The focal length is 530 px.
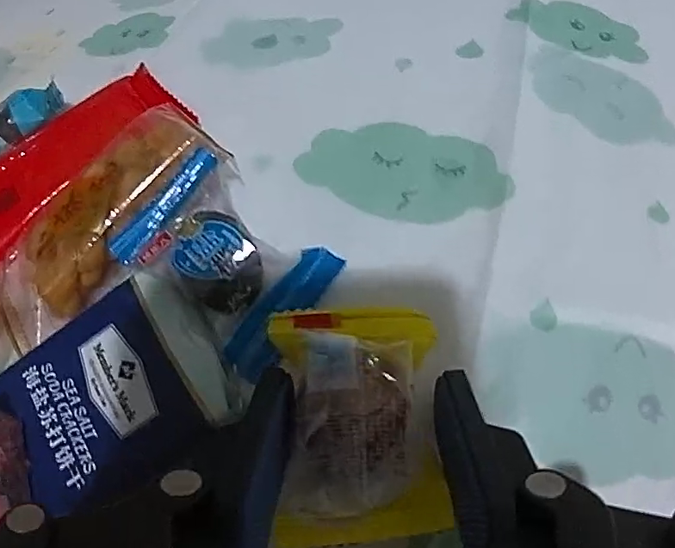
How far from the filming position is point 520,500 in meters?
0.08

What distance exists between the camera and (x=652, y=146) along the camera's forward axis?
0.16 metres

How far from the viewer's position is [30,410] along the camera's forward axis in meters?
0.12

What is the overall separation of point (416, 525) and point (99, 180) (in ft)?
0.46

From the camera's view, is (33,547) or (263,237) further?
(263,237)

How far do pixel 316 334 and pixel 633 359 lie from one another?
0.275ft

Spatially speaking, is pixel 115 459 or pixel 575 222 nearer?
pixel 115 459

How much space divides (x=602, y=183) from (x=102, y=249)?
0.523 feet

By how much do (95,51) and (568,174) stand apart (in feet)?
0.82

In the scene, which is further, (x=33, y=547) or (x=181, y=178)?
(x=181, y=178)

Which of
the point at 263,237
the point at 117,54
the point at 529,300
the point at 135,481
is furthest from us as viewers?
the point at 117,54

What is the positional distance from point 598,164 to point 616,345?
0.07 m

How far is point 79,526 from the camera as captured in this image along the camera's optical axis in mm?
72

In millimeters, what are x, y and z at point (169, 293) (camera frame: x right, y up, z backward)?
(-47, -6, -142)

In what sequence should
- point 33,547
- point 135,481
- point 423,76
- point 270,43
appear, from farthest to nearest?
point 270,43
point 423,76
point 135,481
point 33,547

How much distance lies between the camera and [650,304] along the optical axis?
13.1 centimetres

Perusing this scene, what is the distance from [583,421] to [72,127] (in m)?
0.21

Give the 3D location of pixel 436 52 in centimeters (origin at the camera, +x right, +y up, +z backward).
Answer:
(4.1, 9.2, -20.3)

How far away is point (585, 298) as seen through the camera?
0.14 meters

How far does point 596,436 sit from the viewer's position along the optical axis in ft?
0.38

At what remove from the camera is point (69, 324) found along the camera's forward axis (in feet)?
0.45

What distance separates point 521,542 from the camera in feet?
0.23

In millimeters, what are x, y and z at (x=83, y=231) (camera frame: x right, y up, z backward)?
(-80, 12, -152)
